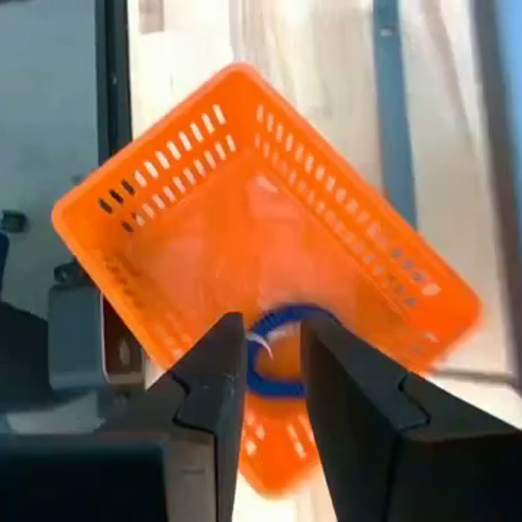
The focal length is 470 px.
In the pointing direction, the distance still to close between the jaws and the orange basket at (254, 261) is 13.2 cm.
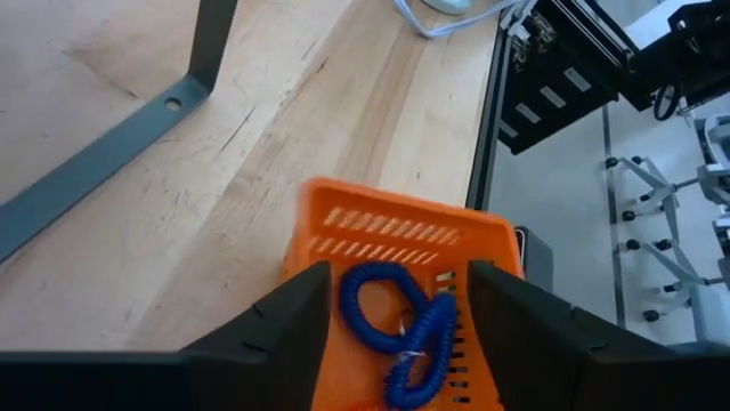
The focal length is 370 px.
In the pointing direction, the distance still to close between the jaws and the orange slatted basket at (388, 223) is 5.7 cm.
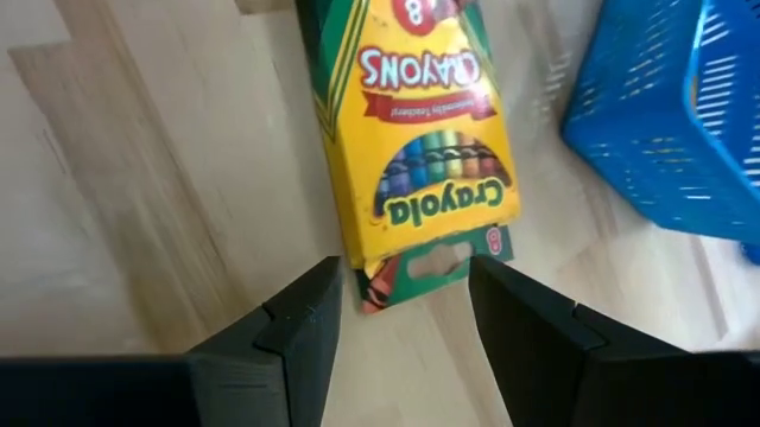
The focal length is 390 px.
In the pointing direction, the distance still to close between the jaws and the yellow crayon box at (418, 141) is 3.4 cm.
